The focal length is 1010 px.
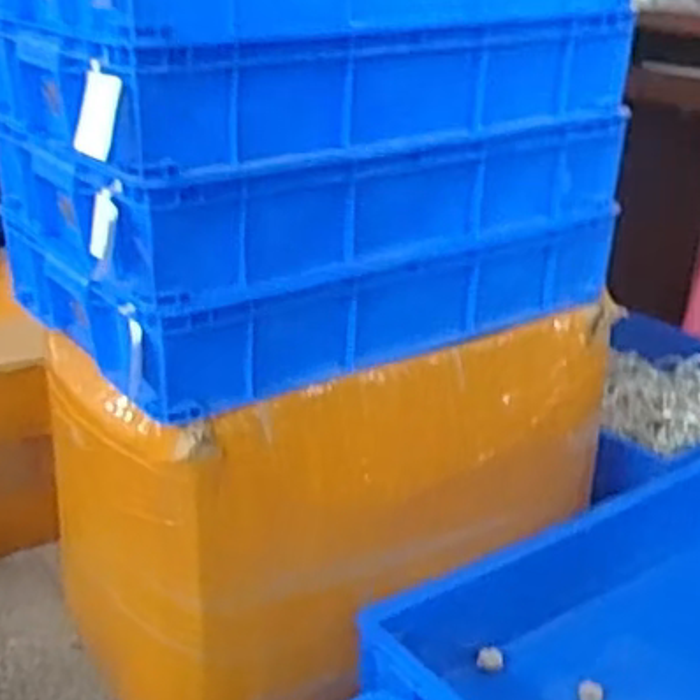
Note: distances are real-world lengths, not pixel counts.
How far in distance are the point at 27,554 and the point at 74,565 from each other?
0.288 meters

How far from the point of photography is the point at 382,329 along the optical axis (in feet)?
3.297

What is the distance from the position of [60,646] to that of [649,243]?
1227 millimetres

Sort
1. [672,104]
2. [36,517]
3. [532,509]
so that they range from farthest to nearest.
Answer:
[672,104], [36,517], [532,509]

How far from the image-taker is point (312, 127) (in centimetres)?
86.7

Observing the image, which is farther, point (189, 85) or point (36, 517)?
point (36, 517)

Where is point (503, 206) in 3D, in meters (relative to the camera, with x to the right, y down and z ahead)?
(0.158, -0.147, 1.034)

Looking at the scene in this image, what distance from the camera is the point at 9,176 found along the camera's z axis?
1.082 meters

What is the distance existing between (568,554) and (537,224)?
0.372 m

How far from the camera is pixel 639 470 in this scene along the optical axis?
4.097ft

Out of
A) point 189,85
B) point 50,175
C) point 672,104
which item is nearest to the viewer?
point 189,85

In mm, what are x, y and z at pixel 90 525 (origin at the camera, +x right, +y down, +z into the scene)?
(-297, 200, 1148)

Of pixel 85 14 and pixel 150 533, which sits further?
pixel 150 533

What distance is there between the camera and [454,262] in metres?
1.026

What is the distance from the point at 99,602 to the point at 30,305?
1.186 ft

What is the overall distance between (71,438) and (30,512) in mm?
411

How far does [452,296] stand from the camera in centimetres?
104.1

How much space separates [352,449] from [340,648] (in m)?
0.207

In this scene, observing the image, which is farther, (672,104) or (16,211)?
(672,104)

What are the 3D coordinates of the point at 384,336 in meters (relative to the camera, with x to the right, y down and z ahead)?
(0.034, -0.013, 1.008)

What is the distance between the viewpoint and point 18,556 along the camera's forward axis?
1460 mm

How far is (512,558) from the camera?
1.099 metres

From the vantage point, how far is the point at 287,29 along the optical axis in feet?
2.666
